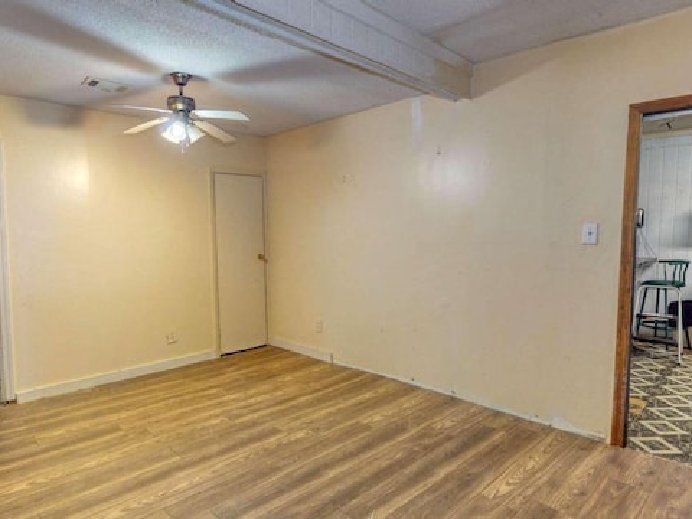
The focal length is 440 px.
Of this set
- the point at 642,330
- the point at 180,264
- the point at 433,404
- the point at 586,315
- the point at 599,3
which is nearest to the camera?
the point at 599,3

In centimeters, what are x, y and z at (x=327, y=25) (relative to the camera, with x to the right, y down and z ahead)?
(-9, -116, 216)

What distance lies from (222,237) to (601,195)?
11.2ft

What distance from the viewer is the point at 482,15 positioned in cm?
234

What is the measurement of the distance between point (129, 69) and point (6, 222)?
1.58 m

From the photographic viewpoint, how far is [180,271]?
4.24 meters

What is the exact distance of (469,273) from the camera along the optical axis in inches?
127

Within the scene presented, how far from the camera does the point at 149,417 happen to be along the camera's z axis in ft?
10.1

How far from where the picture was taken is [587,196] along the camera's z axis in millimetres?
2653

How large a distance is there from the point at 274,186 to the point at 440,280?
2270 mm

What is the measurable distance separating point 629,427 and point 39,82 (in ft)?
14.9

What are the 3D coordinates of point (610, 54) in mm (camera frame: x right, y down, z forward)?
(1525, -1186, 2526)

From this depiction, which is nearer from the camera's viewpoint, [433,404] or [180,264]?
[433,404]

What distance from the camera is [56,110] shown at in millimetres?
3441

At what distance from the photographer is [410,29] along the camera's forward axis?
8.22 ft

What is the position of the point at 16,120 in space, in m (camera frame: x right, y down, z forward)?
(-2.48, -1.05, 3.27)

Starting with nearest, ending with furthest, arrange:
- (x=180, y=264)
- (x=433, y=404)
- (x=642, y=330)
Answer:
(x=433, y=404) → (x=180, y=264) → (x=642, y=330)

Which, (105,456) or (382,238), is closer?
(105,456)

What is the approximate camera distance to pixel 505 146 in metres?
2.98

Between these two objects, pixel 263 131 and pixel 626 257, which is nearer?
pixel 626 257

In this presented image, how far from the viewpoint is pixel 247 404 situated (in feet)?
10.8

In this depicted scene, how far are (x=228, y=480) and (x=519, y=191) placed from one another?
2.50 meters

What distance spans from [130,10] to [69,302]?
2.51 metres
